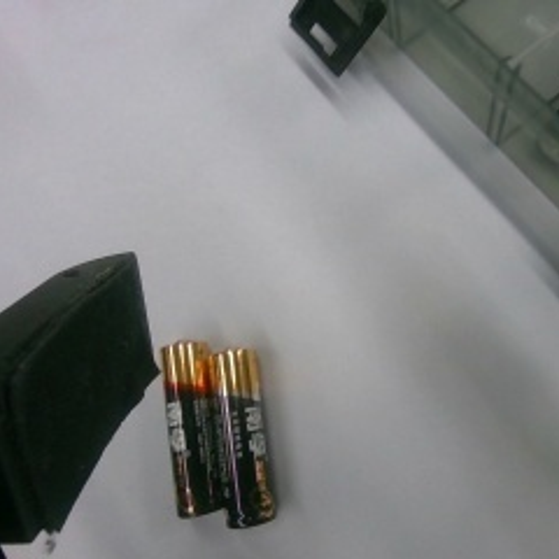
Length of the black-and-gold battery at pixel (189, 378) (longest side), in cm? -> 4.8 centimetres
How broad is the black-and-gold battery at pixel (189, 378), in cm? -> 1.3 centimetres
